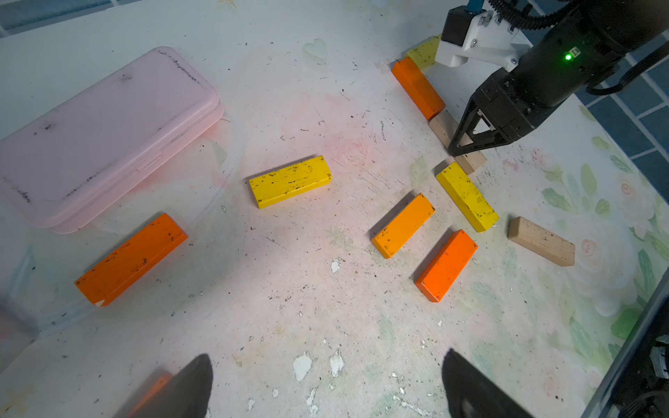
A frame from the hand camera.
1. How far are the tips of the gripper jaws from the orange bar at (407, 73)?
The gap is 35.3 centimeters.
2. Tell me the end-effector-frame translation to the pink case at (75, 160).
It's 22.5 centimeters left, 4.0 centimeters up and 14.8 centimeters forward.
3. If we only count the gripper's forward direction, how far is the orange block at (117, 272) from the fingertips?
Approx. 10.6 centimeters.
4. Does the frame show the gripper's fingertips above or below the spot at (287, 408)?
The gripper's fingertips appear above the spot at (287, 408) in the frame.
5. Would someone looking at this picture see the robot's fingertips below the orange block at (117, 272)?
Yes.
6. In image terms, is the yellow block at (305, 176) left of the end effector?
Yes.
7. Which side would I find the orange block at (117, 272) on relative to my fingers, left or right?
Hmm, left.
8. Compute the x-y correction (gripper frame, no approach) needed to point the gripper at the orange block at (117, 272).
Shift 18.8 centimeters left and 4.4 centimeters down.
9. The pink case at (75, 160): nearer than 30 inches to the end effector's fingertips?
Yes.
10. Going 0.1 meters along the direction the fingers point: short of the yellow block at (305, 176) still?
Yes.
